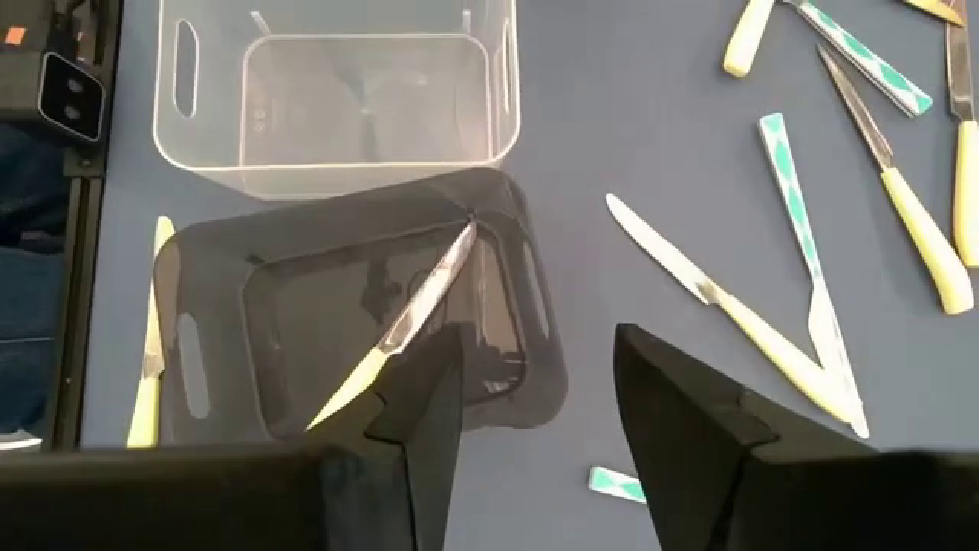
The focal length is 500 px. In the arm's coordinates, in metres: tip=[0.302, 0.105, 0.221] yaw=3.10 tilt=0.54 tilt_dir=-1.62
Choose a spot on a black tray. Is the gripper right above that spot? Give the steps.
Black tray: at (230, 306)
Spot straight below the gripper: (499, 364)
Offset right in the picture ≈ -0.179 m
Offset up in the picture ≈ 0.035 m
Picture right, in the arm's axes = (cos(yaw), sin(yaw)) = (cos(3.10), sin(3.10)) = (-0.999, 0.042)
Picture up, in the arm's axes = (-sin(yaw), cos(yaw)) = (-0.042, -0.999)
Move = offset right · picture right + offset up · picture up = -0.179 · (-0.999, 0.042) + 0.035 · (-0.042, -0.999) = (0.177, -0.042) m
Target = tip + move = (0.302, 0.105) + (0.177, -0.042) = (0.479, 0.063) m
Length of the move = √(0.177² + (-0.042)²) = 0.182 m
Lined up (within 0.02 m)? 0.182 ≥ 0.02, so no
